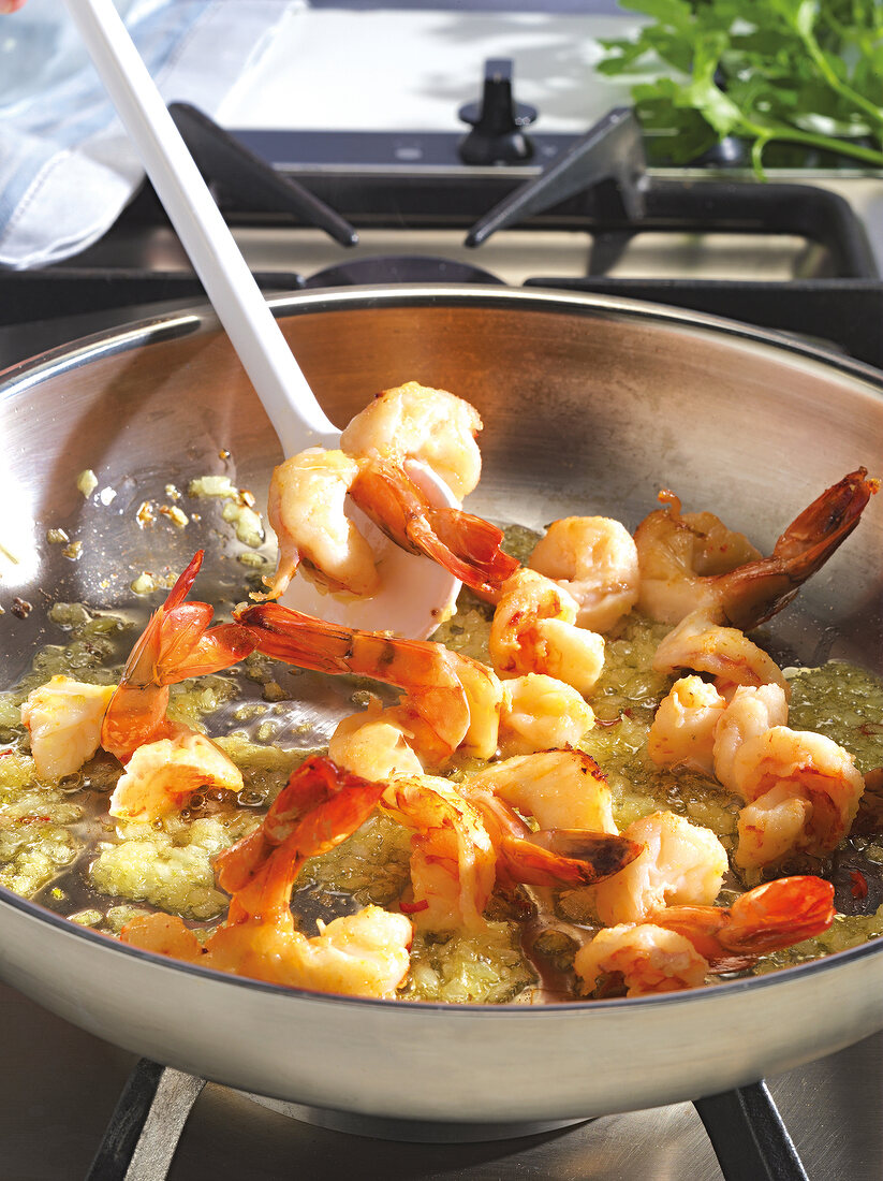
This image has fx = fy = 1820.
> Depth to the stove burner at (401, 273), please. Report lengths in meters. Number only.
0.749
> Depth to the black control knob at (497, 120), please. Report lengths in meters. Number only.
0.872
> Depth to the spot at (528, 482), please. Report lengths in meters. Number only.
0.671
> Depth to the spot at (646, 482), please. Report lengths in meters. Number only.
0.662
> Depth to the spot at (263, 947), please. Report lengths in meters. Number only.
0.461
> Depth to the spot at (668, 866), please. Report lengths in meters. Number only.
0.499
